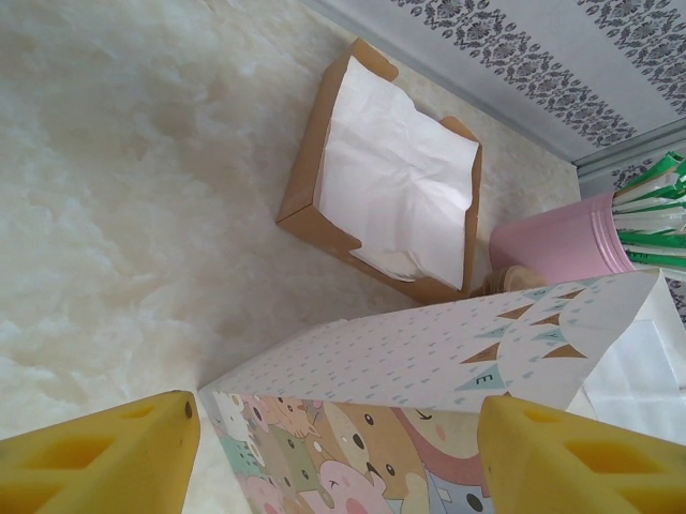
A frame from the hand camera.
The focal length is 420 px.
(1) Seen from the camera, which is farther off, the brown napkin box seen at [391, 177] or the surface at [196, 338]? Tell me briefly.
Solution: the brown napkin box seen at [391, 177]
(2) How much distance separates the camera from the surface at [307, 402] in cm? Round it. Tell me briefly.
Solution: Close to 20 cm.
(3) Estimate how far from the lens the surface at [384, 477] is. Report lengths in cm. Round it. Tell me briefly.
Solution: About 17 cm.
